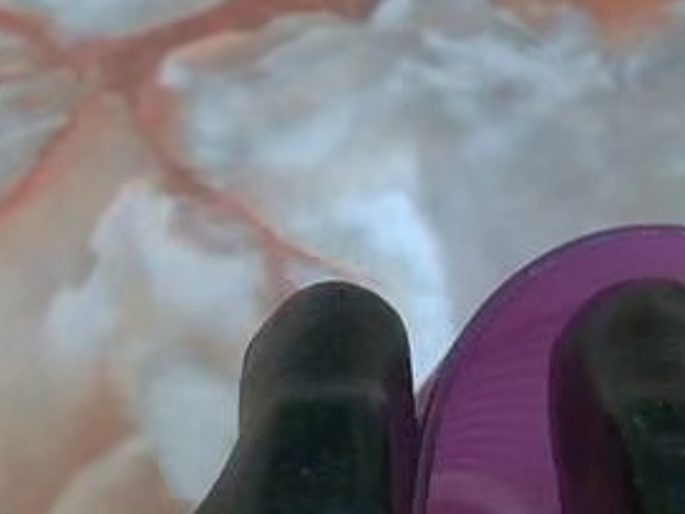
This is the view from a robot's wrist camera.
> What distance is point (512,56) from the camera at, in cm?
Maybe 24.3 cm.
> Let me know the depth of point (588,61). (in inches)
The camera is 9.5 in from point (588,61).
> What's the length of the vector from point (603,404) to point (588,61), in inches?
Close to 7.0 in.
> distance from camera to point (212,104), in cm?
23.5 cm, roughly.
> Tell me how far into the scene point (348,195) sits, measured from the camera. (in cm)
Its depth is about 22.2 cm.
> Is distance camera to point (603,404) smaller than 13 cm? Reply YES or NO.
YES
